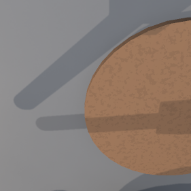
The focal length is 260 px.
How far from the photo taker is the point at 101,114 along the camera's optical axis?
0.15m

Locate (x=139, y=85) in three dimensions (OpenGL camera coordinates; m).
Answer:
(0.022, 0.005, -0.135)

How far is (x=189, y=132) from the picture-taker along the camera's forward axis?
0.502 ft

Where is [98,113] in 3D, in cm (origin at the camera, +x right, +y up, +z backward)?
(0.2, -1.0, -14.6)

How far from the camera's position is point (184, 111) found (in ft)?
0.47

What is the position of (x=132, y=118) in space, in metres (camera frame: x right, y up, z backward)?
(0.020, -0.013, -0.147)

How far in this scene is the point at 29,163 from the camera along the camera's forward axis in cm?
17.6

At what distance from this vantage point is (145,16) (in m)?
0.12

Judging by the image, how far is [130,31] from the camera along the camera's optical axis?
123 millimetres

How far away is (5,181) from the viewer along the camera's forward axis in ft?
0.61

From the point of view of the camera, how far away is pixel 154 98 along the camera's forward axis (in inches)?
5.48

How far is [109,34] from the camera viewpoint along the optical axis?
0.406ft
